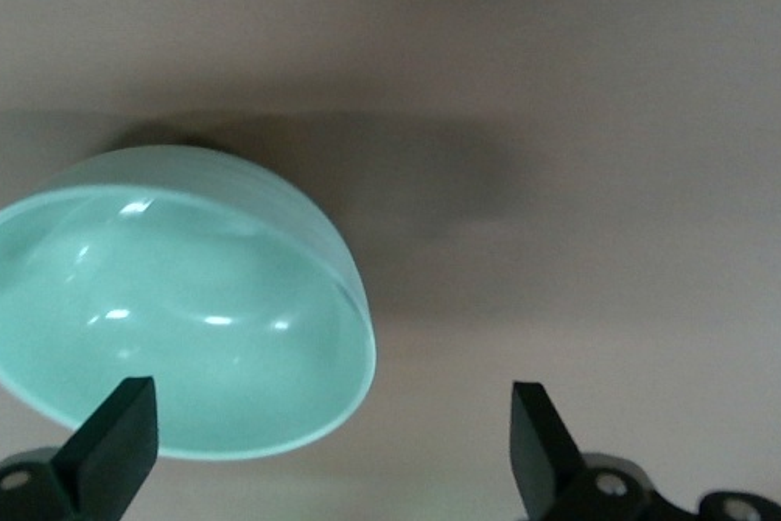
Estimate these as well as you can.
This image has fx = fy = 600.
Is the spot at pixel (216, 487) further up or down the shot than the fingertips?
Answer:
Down
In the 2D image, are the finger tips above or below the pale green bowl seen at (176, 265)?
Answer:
Below
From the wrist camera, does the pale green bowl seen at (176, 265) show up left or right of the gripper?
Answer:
Left
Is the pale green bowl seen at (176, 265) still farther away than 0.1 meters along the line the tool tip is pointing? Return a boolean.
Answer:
False
